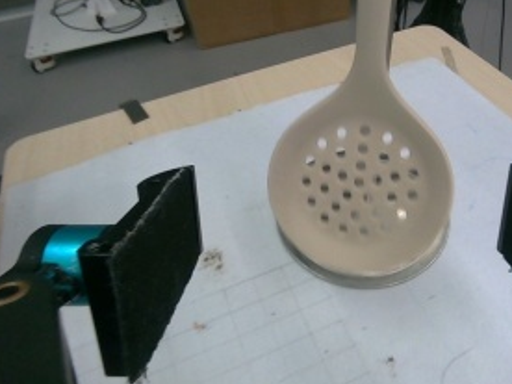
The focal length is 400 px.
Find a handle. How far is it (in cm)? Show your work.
Location: (377, 39)
Endpoints: (357, 13), (392, 15)
Apparent span = sqrt((392 - 357)^2 + (15 - 13)^2) = 35 px
Actual span ≈ 1.6 cm
Distance = focal length * actual span / apparent span = 400 * 1.6 / 35 = 18.3 cm
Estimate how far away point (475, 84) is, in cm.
50.6
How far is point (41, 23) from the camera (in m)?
1.88
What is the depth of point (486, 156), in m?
0.40
